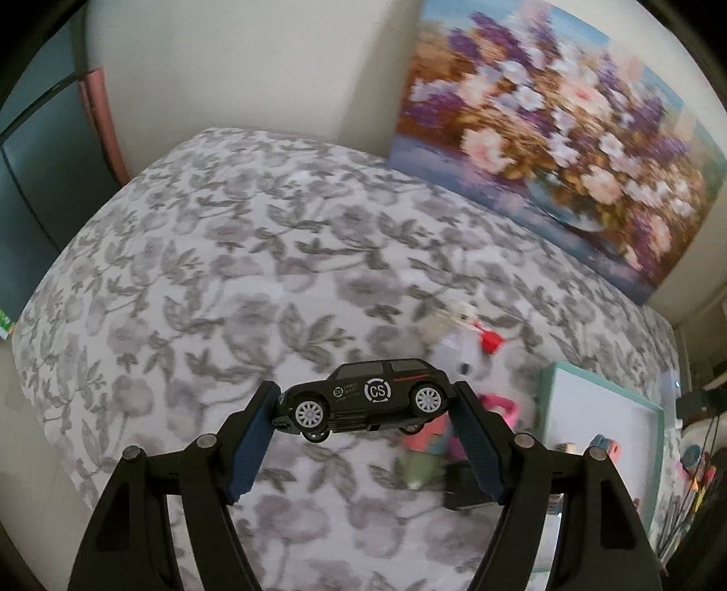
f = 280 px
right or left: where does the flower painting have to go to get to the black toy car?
left
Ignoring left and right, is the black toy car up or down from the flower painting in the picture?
down
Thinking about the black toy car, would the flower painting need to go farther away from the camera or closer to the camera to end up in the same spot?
closer
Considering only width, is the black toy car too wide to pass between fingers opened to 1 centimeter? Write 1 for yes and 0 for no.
1
